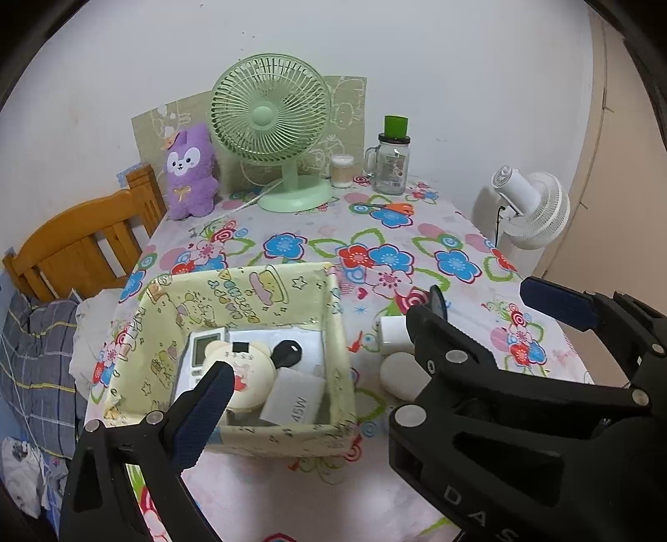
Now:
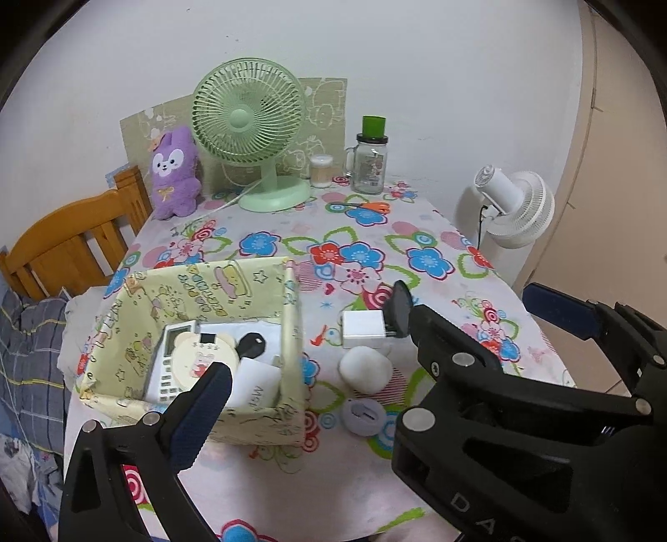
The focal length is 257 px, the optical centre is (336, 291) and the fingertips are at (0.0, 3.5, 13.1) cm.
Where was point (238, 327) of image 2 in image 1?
[271, 334]
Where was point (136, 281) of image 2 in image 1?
[159, 287]
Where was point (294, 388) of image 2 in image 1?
[351, 402]
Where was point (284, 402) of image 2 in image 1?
[346, 418]
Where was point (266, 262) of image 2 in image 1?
[306, 268]
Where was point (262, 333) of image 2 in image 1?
[298, 340]
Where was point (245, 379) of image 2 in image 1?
[285, 390]
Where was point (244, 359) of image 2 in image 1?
[281, 369]
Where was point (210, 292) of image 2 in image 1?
[243, 298]
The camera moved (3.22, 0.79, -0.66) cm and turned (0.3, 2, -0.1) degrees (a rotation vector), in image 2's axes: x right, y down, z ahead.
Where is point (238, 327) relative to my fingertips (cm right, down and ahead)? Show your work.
Match in image 1: (271, 334)
Lens distortion: too large to triangulate
Depth by eye ≈ 29.0 cm
Right of the camera ≈ -11.7 cm
Down from the camera ≈ 4.3 cm
Offset = (right, down, depth) - fingertips = (-11.7, 4.3, 29.0) - (0.0, 3.5, 13.1) = (-11.7, 0.8, 15.9) cm
Between the fingers? no
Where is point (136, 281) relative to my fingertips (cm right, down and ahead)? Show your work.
Match in image 1: (159, 287)
Lens distortion: too large to triangulate
Depth by eye ≈ 22.9 cm
Right of the camera ≈ -23.0 cm
Down from the camera ≈ -1.1 cm
Offset = (right, down, depth) - fingertips = (-23.0, -1.1, 22.9) - (0.0, 3.5, 13.1) = (-23.0, -4.6, 9.8) cm
Between the fingers? no
